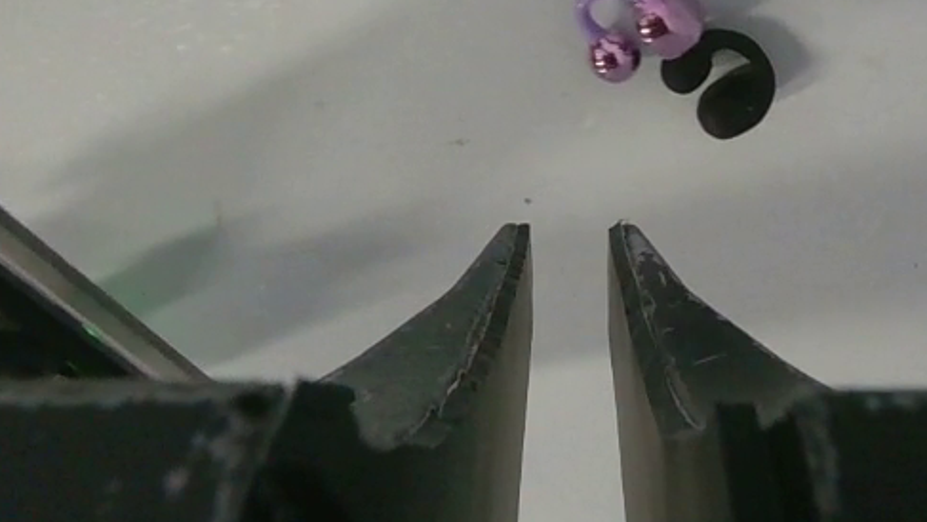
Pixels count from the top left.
tool tip to the black earbud near (735, 100): 60 millimeters
